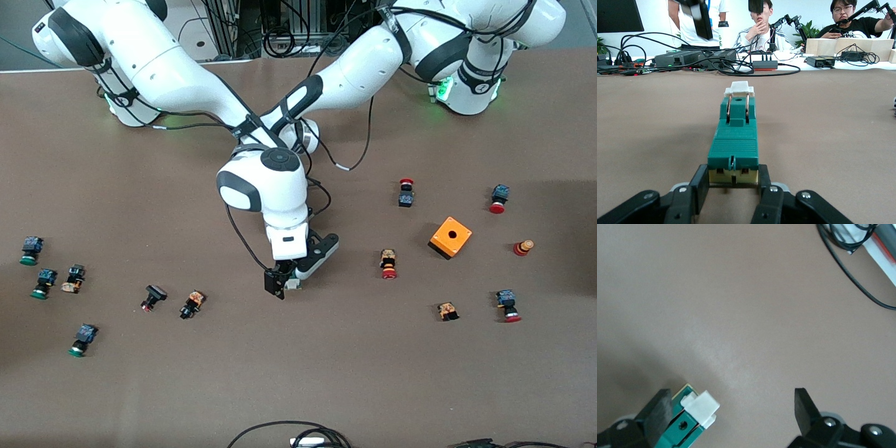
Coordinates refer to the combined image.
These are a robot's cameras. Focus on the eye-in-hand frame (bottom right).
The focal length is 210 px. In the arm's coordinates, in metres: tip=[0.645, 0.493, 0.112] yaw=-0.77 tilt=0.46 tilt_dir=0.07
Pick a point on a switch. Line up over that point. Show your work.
Switch: at (683, 427)
Where the gripper would land: (710, 384)
Error right in the image ~ -0.033 m
Error up in the image ~ -0.038 m
Image right, in the arm's axes = (cos(yaw), sin(yaw)) = (cos(-0.77), sin(-0.77)) = (0.718, -0.696)
Image up, in the arm's axes = (-sin(yaw), cos(yaw)) = (0.696, 0.718)
Move = error right * image right + error up * image up = -0.033 * (0.718, -0.696) + (-0.038) * (0.696, 0.718) = (-0.050, -0.004) m
Goal = tip + move = (0.645, 0.493) + (-0.050, -0.004) = (0.595, 0.489) m
Distance to move = sqrt((-0.050)**2 + (-0.004)**2) = 0.050 m
Already lined up (within 0.02 m)? 0.050 >= 0.02, so no
